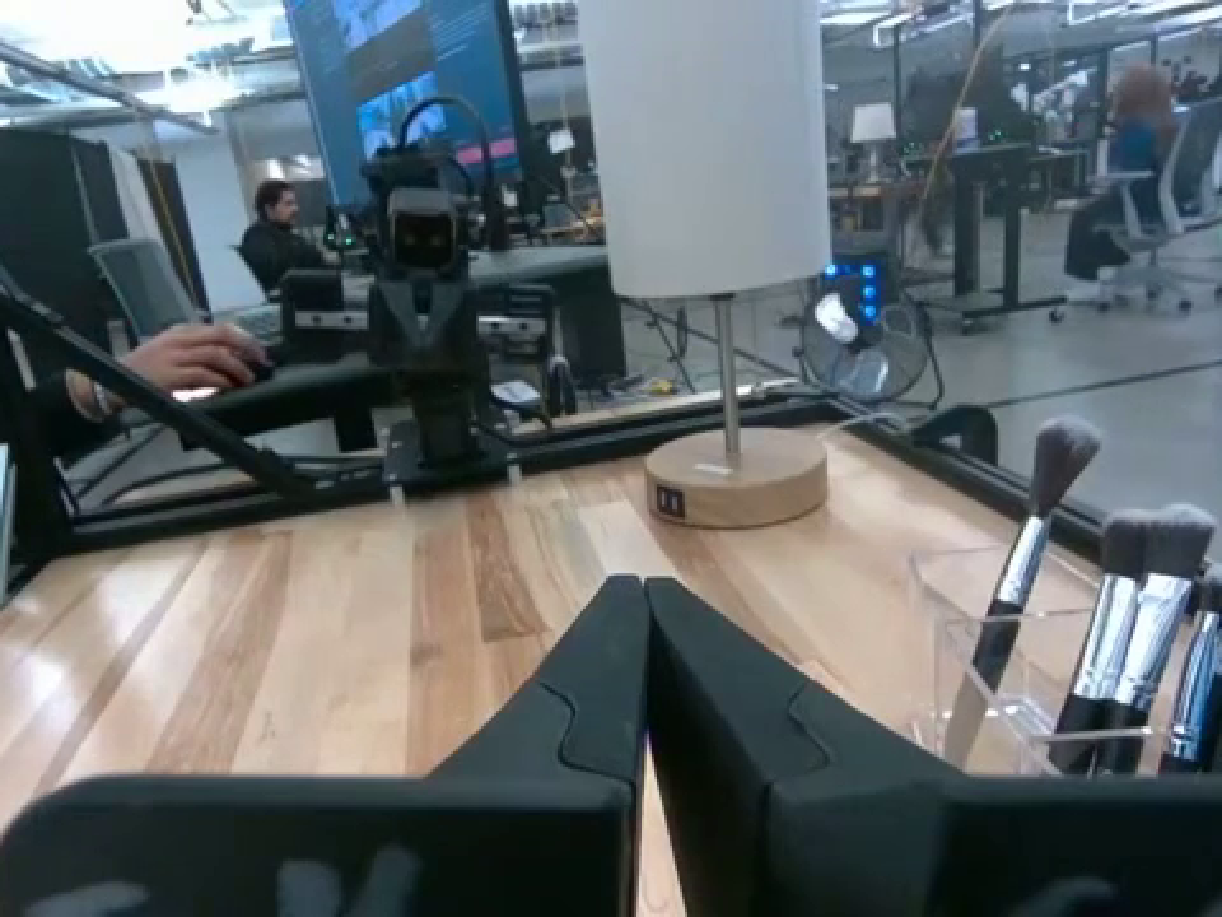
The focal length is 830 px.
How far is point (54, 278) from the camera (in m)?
3.184
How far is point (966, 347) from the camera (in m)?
4.291
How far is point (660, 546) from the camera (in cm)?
58.4
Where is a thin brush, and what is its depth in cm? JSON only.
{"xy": [1101, 661], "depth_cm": 27.9}
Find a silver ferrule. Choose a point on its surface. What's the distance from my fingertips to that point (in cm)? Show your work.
Where the fingertips would meet: pixel (642, 605), depth ≈ 10.9 cm
Silver ferrule: pixel (1022, 569), depth ≈ 33.6 cm
Ahead = object depth - fingertip depth = 33.6 - 10.9 = 22.7 cm
Right of the fingertips ≈ 17.7 cm
Down from the fingertips ≈ 2.4 cm
Straight-line distance = √(ahead² + right² + down²) = √(22.7² + 17.7² + 2.4²) = 28.9 cm
